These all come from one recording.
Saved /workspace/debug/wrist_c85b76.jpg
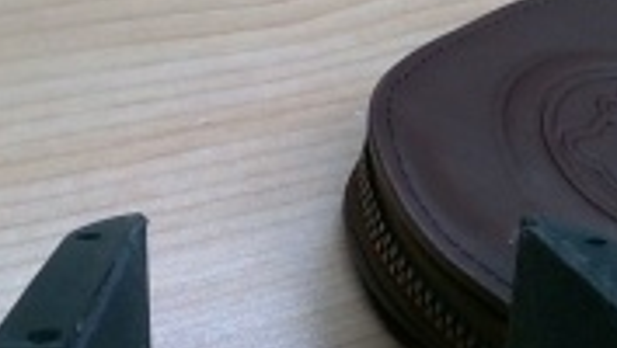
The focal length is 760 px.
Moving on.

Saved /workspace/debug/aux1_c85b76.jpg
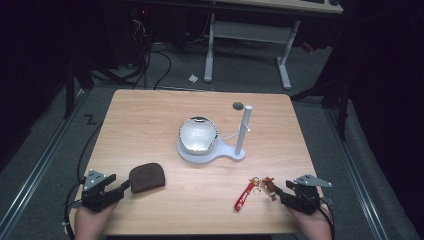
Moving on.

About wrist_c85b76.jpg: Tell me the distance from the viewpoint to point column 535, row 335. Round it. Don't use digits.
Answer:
Nine centimetres
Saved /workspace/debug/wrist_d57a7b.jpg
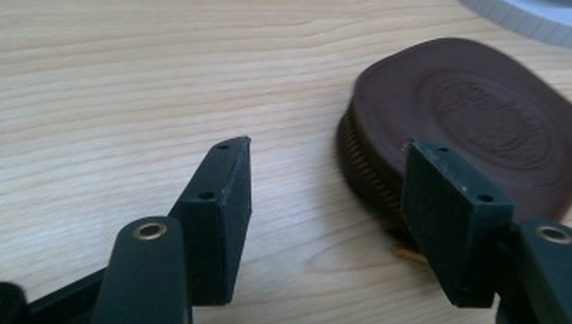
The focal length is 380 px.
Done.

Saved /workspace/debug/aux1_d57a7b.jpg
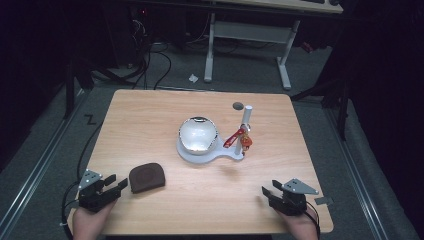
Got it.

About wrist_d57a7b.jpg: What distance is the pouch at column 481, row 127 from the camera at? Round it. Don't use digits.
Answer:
Fourteen centimetres
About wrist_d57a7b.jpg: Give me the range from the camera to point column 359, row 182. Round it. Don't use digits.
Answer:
Fourteen centimetres
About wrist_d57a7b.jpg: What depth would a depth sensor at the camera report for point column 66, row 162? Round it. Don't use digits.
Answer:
Fourteen centimetres
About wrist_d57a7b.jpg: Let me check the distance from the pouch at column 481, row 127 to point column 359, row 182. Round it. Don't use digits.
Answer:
Five centimetres
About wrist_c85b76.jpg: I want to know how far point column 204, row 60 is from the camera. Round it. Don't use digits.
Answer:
Eighteen centimetres
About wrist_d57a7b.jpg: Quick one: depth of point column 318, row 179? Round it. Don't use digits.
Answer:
Fifteen centimetres
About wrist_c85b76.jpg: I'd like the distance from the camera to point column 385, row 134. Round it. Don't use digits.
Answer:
Thirteen centimetres
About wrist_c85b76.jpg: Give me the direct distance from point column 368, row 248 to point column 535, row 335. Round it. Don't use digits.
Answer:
Five centimetres
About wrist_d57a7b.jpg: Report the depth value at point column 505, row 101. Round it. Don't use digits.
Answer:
Fifteen centimetres
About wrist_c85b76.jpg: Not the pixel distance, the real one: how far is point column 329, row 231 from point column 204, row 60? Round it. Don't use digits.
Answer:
Six centimetres
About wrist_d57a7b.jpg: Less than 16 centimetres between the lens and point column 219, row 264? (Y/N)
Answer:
Y
